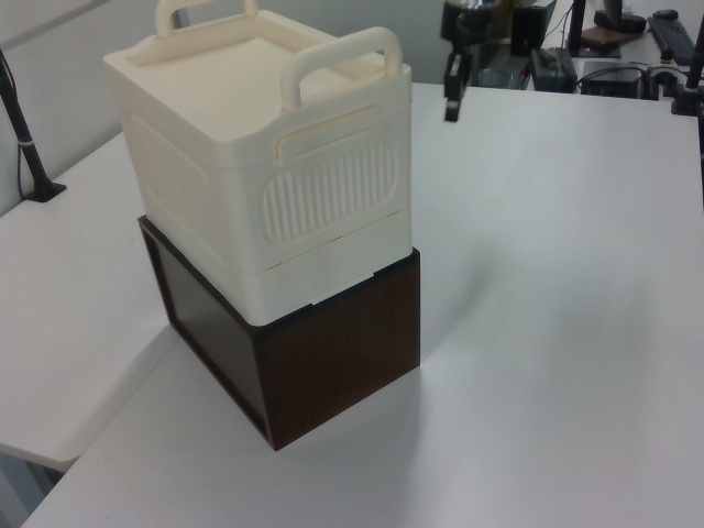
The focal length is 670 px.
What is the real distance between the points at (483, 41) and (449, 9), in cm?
6.9
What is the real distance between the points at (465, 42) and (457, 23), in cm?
3.0
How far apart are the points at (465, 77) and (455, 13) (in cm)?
9.9
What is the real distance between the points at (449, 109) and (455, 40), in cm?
11.4
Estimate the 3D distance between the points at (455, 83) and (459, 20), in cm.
8.8
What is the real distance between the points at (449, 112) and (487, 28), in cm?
14.0
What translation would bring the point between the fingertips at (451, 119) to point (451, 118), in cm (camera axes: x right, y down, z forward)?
-0.2, 0.1, -1.4
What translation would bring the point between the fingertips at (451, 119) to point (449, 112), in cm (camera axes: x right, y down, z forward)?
-0.6, -0.6, -1.9
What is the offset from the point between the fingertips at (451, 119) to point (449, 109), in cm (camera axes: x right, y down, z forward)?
-0.7, -1.1, -2.1
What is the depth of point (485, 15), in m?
0.975
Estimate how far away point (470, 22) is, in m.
0.974
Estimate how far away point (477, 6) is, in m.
0.969
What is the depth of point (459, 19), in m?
0.976
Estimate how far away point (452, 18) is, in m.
0.982
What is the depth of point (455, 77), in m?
0.994
